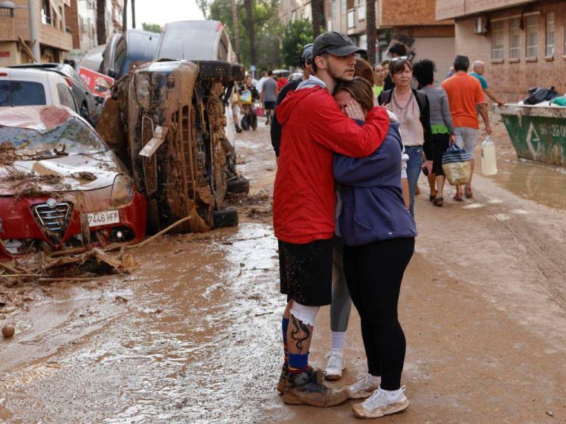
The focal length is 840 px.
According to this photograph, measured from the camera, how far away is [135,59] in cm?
2028

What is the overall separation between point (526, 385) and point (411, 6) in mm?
37751

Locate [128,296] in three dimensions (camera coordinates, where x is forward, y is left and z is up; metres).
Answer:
(6.84, 1.25, -0.69)

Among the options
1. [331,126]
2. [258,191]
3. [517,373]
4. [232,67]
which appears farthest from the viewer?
[258,191]

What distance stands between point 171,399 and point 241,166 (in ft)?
39.5

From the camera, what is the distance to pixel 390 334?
4.12m

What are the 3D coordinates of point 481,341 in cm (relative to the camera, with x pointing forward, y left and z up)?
(531, -126, -82)

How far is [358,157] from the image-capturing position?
3.99 meters

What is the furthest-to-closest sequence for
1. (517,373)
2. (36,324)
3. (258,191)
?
(258,191) > (36,324) > (517,373)

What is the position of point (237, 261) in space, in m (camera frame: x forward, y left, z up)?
(8.00, 0.43, -0.47)

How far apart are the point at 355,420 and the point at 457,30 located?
31679mm

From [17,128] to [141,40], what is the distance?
1190cm

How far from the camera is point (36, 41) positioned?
27518 millimetres

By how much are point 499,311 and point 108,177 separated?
4.18 meters

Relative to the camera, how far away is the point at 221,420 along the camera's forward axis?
4.23 meters

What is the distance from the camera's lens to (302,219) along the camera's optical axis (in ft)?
13.5

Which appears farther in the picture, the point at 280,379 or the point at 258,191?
the point at 258,191

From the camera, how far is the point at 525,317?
19.1ft

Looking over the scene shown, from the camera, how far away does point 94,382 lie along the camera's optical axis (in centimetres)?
485

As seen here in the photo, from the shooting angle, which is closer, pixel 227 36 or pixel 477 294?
pixel 477 294

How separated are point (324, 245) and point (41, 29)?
4221 centimetres

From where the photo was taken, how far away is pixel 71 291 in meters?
7.02

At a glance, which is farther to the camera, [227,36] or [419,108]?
[227,36]
